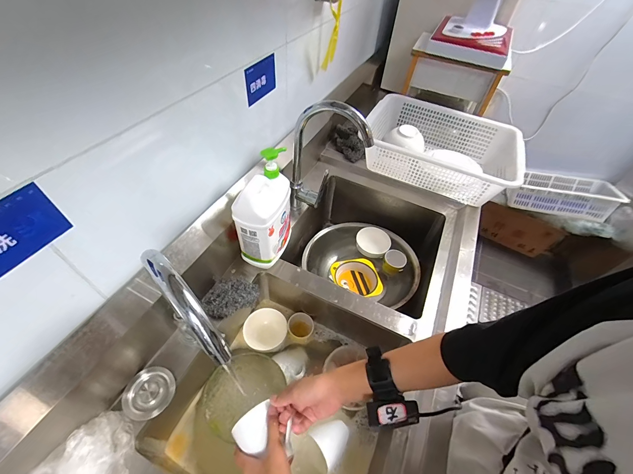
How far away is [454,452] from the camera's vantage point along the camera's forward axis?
0.452m

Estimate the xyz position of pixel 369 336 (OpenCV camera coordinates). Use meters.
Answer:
(0.141, 0.263, 0.757)

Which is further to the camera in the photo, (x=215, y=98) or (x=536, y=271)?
(x=536, y=271)

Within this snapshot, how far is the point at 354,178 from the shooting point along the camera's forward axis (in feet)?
3.213

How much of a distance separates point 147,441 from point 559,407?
0.626m

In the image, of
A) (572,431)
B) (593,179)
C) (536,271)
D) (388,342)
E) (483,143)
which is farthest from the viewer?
(536,271)

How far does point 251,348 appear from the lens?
2.401 ft

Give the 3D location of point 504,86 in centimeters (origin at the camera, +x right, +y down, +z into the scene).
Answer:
(93.1, -74.6, 141.6)

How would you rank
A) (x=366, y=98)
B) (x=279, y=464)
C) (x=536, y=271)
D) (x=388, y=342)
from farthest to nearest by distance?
(x=536, y=271) > (x=366, y=98) > (x=388, y=342) > (x=279, y=464)

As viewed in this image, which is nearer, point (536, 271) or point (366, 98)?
point (366, 98)

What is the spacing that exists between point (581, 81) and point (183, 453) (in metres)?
2.087

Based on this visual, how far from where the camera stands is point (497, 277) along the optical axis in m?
1.682

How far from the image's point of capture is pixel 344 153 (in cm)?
101.1

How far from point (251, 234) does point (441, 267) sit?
64.5cm

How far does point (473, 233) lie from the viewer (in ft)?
2.685

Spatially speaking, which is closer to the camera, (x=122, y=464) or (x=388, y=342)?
(x=122, y=464)

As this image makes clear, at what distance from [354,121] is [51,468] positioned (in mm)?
775

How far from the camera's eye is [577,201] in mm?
1363

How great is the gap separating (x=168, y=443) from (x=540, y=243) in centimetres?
200.7

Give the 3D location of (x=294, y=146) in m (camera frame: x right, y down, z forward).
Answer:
(-0.057, -0.230, 0.727)

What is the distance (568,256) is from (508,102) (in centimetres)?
96.6

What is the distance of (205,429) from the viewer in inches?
24.38

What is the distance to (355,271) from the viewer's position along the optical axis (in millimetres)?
900
